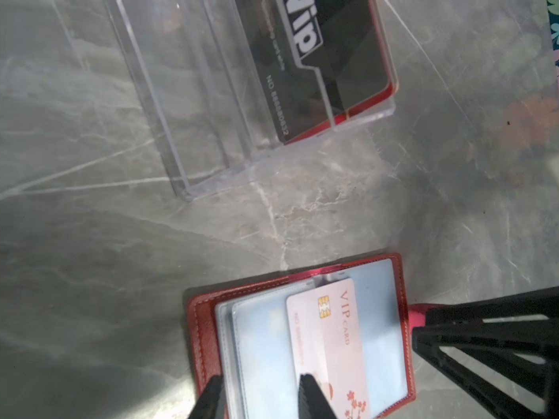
Query: To separate the pale pink VIP card near <330, 349> from the gripper, is it good advice to move the pale pink VIP card near <330, 349> toward the camera image's right?
a. yes b. no
Result: a.
Query: Suppose the image is rotated 180 degrees. Which of the pale pink VIP card near <330, 349> or the black Vip card near <321, 62> would end up nearer the bottom edge?
a. the pale pink VIP card b. the black Vip card
Result: b.
Query: If a printer prints this photo starting from its top edge, which of the pale pink VIP card near <330, 349> or the black Vip card near <321, 62> gets printed first?
a. the black Vip card b. the pale pink VIP card
Result: a.
Query: In a 180-degree rotated copy of this photo, is the gripper to the right of the pale pink VIP card near <330, 349>?
a. no b. yes
Result: b.
